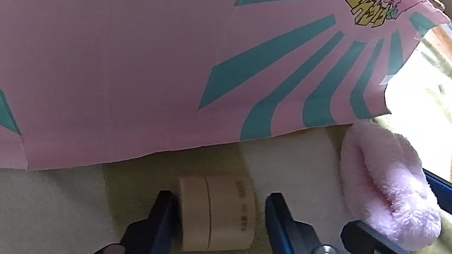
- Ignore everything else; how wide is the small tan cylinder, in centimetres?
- 3.0 centimetres.
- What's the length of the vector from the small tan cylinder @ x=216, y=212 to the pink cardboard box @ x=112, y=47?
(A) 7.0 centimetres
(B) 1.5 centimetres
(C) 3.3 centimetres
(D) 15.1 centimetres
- A
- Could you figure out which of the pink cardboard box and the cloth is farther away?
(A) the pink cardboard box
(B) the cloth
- B
